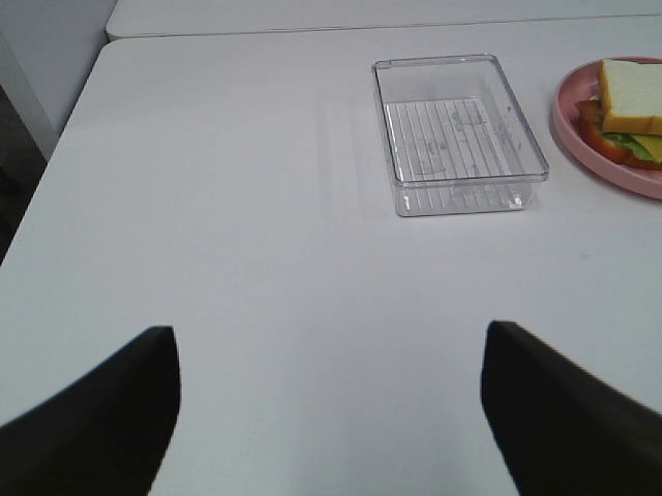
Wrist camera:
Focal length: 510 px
Ranking the point at 282,403 and the point at 474,181 by depth, the farther comes out as the point at 474,181.
Measured from the camera, the closer of the sandwich at pixel 627,114 and the point at 513,21 is the sandwich at pixel 627,114.
Of the point at 147,477 and the point at 384,432, the more remote from the camera is the point at 384,432.
In the real scene, the sandwich at pixel 627,114 and the point at 474,181 are separated by 6.7 inches, point to point.
Between the point at 513,21 and the point at 585,64, the distance is 6.4 inches.
